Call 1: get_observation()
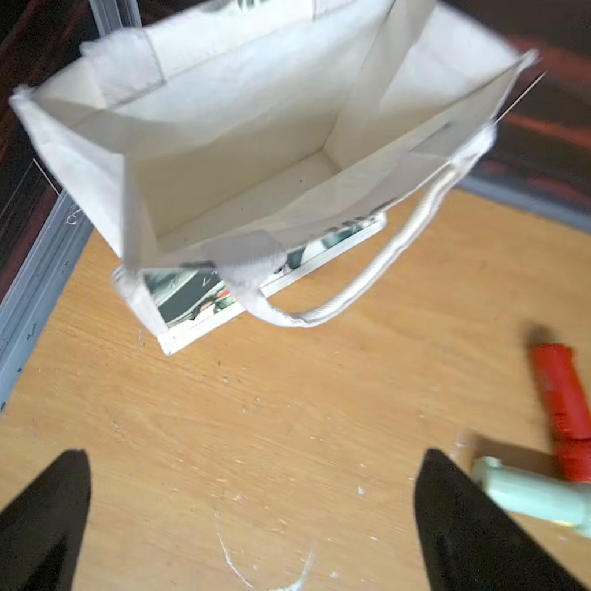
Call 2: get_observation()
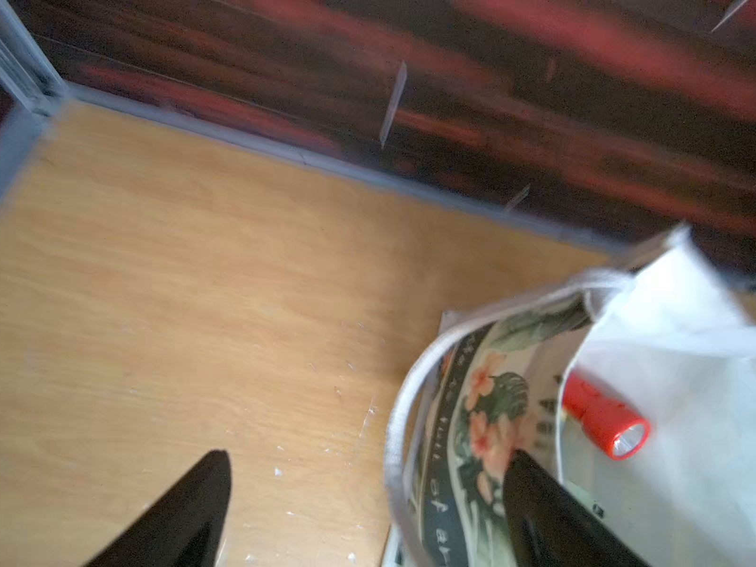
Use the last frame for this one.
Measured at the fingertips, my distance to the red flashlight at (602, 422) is 307 mm.
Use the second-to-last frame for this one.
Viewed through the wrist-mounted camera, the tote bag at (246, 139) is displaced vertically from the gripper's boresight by 8 mm up.
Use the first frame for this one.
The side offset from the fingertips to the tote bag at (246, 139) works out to 6 mm right.
